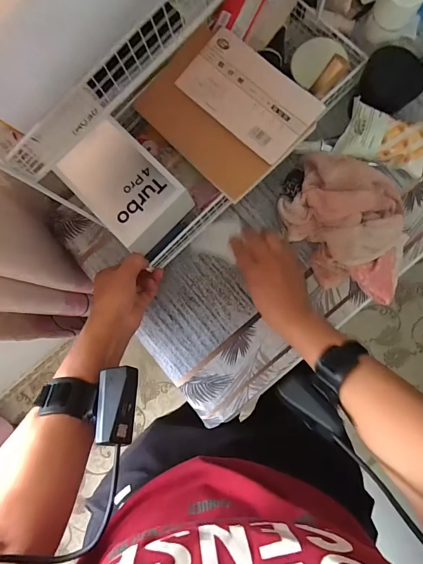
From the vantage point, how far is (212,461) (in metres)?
0.34

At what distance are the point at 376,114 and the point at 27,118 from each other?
0.40 m

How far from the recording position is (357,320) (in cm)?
123.3

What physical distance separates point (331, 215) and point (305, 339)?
0.15 meters

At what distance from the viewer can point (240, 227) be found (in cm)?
48.9

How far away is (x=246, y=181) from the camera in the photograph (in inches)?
17.12

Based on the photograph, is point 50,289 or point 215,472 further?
point 50,289

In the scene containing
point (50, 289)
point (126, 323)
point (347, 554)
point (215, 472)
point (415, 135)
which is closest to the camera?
point (347, 554)

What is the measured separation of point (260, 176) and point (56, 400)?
0.33 meters

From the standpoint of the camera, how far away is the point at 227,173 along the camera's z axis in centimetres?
44.1

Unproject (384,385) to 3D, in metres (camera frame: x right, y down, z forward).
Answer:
(0.173, 0.104, 0.347)

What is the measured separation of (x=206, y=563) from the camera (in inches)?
8.30

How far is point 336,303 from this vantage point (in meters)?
0.49

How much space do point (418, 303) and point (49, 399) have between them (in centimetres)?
122.8

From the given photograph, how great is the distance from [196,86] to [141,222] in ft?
0.65

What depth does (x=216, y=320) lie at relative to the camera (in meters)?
0.50

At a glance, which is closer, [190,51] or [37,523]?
[37,523]

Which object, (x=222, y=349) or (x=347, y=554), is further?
(x=222, y=349)

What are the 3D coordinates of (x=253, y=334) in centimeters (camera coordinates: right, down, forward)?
(5.9, 7.4, 49.1)

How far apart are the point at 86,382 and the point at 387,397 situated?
0.30 m

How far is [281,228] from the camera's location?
0.49m

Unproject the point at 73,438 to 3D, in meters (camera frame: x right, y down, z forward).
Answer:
(-0.131, 0.149, 0.332)

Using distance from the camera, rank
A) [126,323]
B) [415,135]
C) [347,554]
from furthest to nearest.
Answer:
[415,135]
[126,323]
[347,554]
